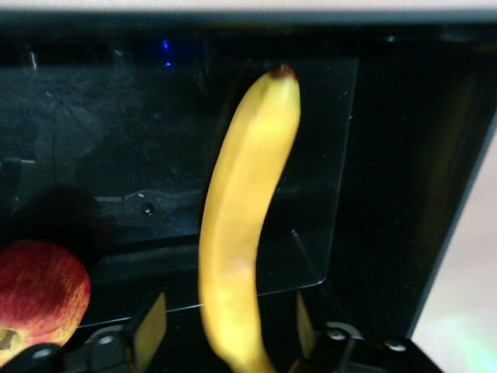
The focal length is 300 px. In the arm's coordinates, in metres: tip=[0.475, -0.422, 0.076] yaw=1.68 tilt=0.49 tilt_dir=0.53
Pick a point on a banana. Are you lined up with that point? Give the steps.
Banana: at (245, 217)
Going straight down, the gripper lands at: (223, 262)
Gap right in the picture ≈ 0.015 m
Gap up in the picture ≈ 0.028 m
Picture right, in the arm's axes = (cos(yaw), sin(yaw)) = (cos(1.68), sin(1.68)) = (-0.109, 0.994)
Picture up, in the arm's axes = (-sin(yaw), cos(yaw)) = (-0.994, -0.109)
Move = gap right × picture right + gap up × picture up = 0.015 × (-0.109, 0.994) + 0.028 × (-0.994, -0.109) = (-0.029, 0.012) m
New position = tip + move = (0.475, -0.422) + (-0.029, 0.012) = (0.446, -0.410) m
Length of the move = √((-0.029)² + 0.012²) = 0.031 m
Lined up (within 0.02 m)? 0.031 ≥ 0.02, so no
